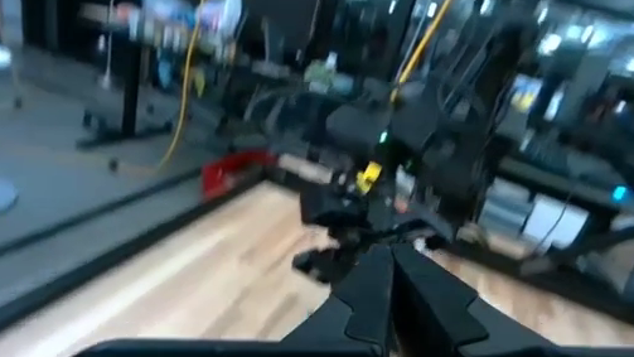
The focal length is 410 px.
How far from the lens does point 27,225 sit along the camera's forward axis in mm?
1836

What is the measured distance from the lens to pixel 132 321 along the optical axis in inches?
16.72

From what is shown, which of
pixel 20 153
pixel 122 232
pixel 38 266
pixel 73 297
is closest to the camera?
pixel 73 297

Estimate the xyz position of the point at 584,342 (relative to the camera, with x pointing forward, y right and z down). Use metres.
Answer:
(0.572, 0.398, 0.244)

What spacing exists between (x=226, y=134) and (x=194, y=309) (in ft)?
10.453

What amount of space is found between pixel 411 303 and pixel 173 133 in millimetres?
3469

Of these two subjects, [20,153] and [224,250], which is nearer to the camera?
[224,250]

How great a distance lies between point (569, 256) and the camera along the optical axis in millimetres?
655

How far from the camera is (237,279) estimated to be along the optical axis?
1.731ft

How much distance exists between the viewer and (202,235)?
1.972 ft

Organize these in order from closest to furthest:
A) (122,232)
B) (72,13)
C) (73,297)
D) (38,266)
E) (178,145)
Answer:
(73,297) < (38,266) < (122,232) < (178,145) < (72,13)

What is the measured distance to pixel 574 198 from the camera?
964 mm

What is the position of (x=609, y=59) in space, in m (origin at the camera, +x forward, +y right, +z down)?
(3.030, 2.268, -0.921)

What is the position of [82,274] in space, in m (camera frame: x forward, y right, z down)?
(0.451, -0.252, 0.104)

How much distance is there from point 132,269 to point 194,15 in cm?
235.0

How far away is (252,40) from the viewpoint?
320.7 cm

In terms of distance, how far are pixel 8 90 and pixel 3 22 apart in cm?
166.4

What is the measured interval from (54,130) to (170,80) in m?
1.057

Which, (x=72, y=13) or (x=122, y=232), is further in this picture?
(x=72, y=13)

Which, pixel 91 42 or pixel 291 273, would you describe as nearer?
pixel 291 273

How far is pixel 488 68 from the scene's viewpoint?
57.1 centimetres

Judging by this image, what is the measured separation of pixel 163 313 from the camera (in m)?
0.443

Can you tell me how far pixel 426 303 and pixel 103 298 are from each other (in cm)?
46.3
